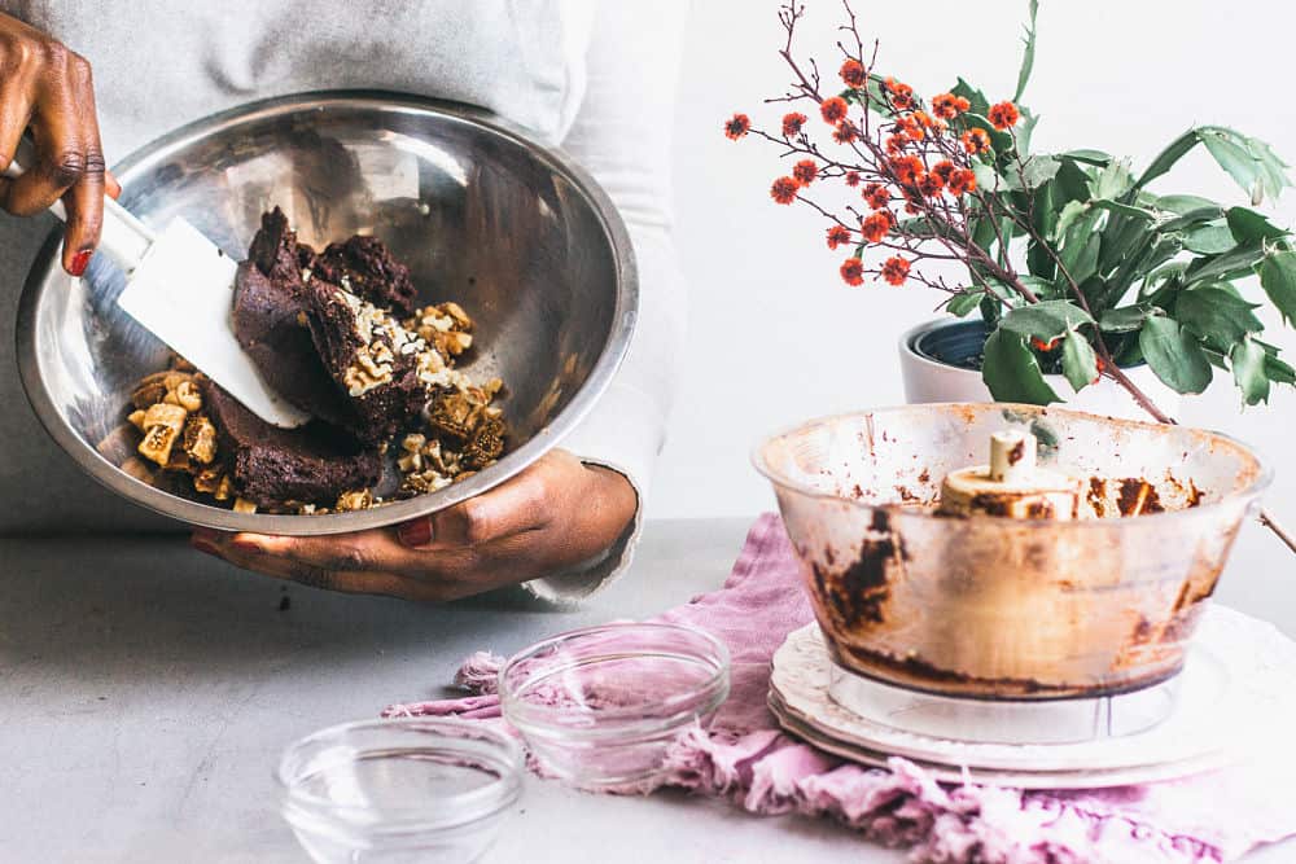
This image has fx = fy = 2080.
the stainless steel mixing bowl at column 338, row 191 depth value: 105 centimeters.
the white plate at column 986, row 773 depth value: 73 centimeters.
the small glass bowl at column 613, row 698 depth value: 83 centimeters.
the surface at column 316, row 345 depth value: 95 centimeters.
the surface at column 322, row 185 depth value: 105 centimeters.
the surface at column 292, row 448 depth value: 96 centimeters.
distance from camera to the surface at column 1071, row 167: 96 centimeters.
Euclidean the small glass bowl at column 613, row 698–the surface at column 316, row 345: 23 centimeters.
